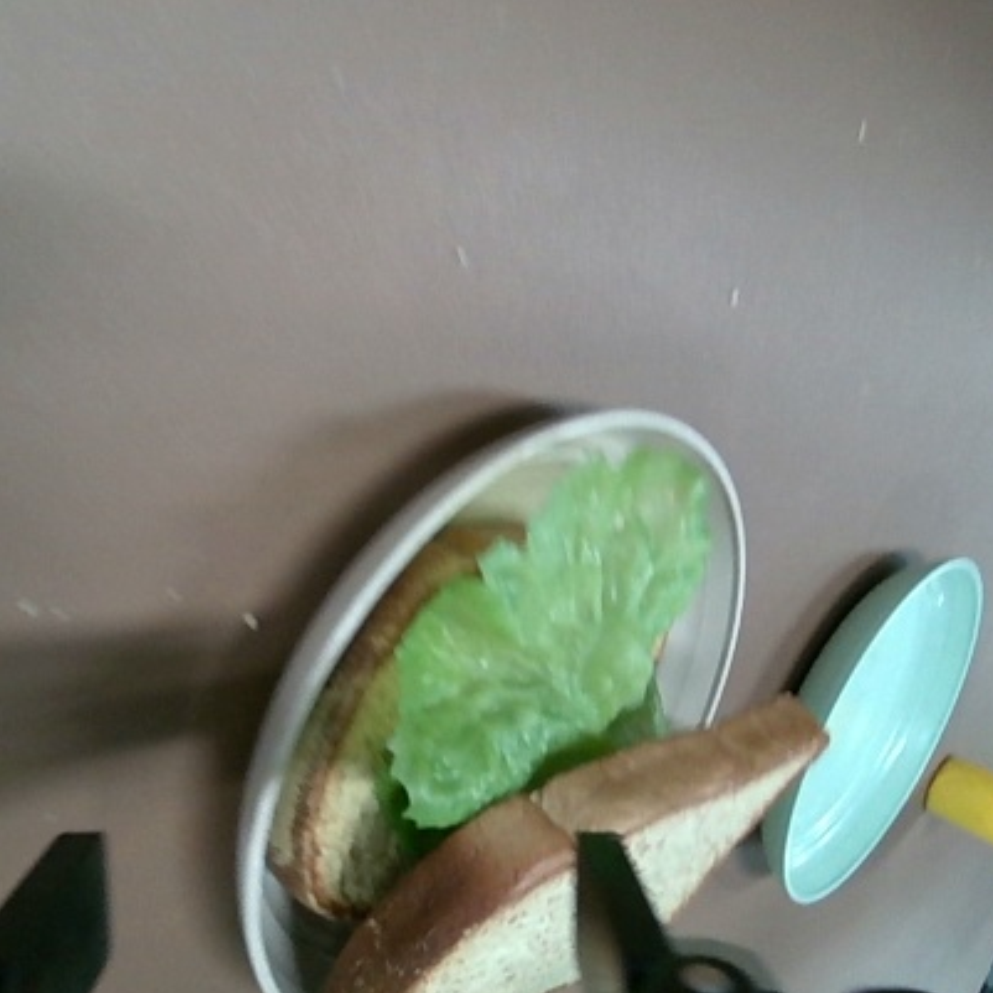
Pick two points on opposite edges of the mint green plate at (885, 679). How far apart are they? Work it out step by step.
True size ≈ 19.0 cm
Opposite edges: (785, 885), (946, 563)
Size in pixels = √((946 − 785)² + (885 − 563)²) = 360 px
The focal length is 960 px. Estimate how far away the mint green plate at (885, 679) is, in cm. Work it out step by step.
Depth = focal length × true size / size in pixels = 960 × 19.0 / 360 = 50.7 cm
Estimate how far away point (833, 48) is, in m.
0.302
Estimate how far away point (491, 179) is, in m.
0.227
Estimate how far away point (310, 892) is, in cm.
23.0
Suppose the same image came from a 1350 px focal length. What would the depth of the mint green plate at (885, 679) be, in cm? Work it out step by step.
Depth = focal length × true size / size in pixels = 1350 × 19.0 / 360 = 71.2 cm
